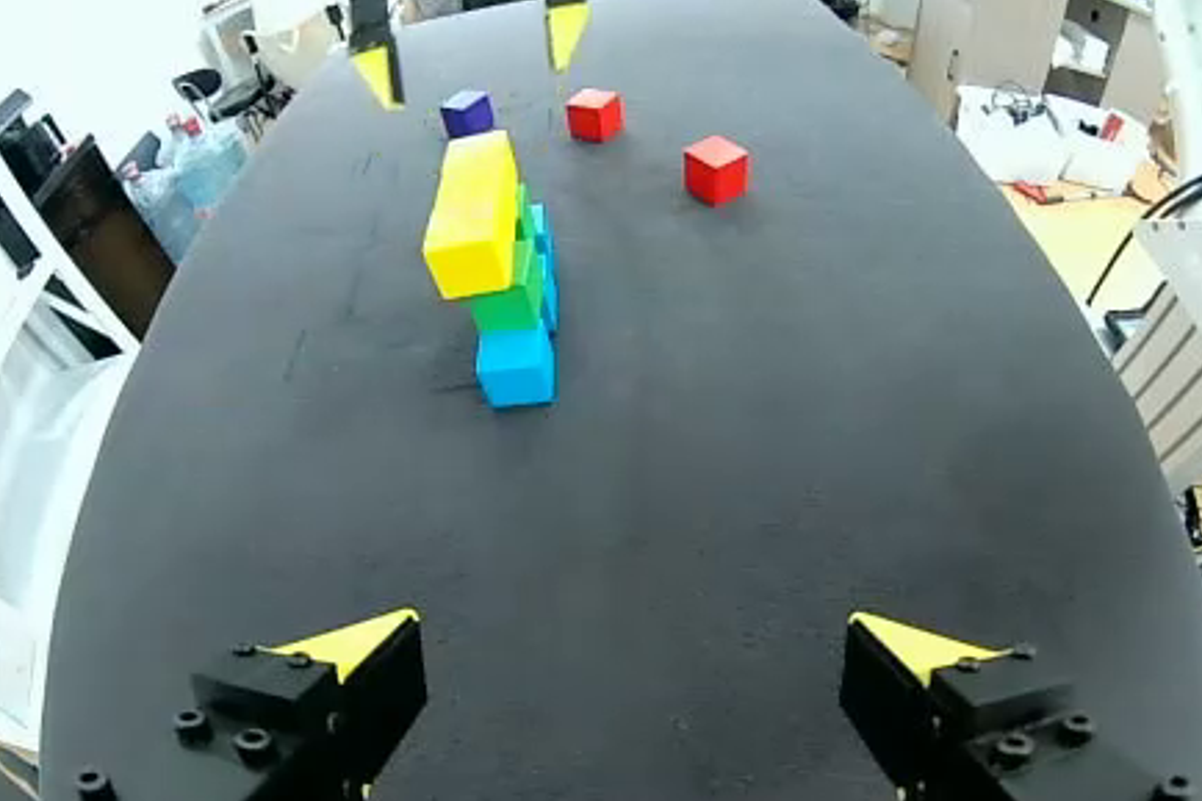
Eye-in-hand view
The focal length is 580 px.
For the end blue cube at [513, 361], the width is 0.035 meters.
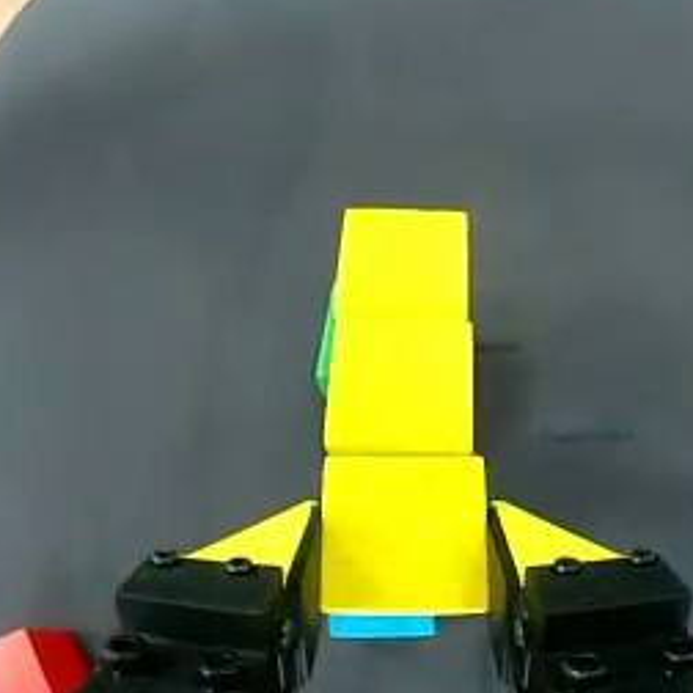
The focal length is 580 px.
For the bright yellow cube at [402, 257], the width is 0.027 meters.
